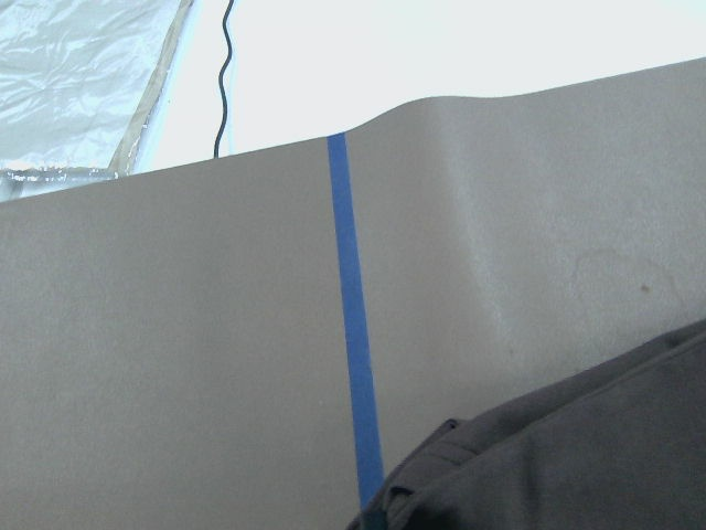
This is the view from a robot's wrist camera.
So how far away from us is the surface at x=159, y=129 in this picture in mm? Leave out the unit.
Answer: 461
Looking at this photo, what's the depth of the surface at x=414, y=182 in mm? Leave out the unit.
Answer: 258
Is the surface at x=547, y=359 or the surface at x=51, y=254 the nearer one?
Answer: surface at x=547, y=359
